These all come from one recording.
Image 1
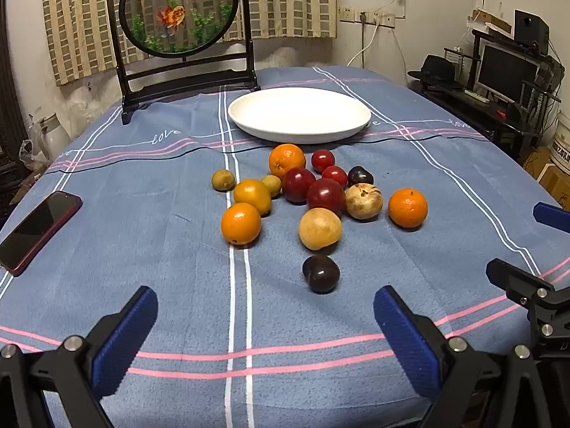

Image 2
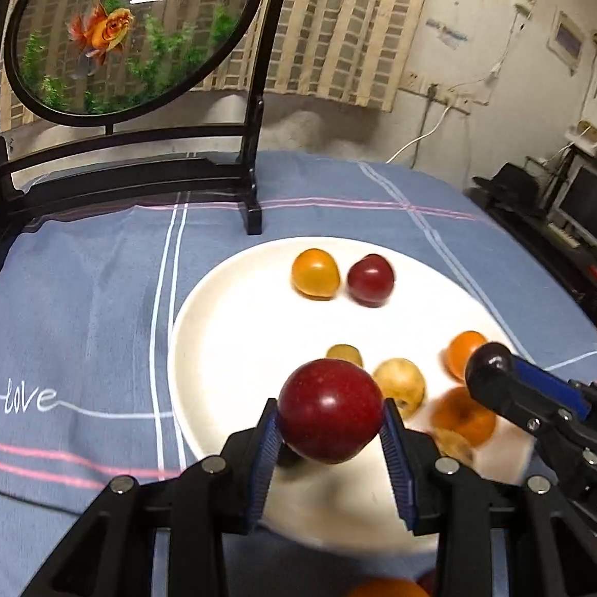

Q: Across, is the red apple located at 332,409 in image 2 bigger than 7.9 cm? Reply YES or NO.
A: NO
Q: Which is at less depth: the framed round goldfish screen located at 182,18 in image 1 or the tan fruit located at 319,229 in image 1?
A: the tan fruit
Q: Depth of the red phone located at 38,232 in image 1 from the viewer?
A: 26.8 cm
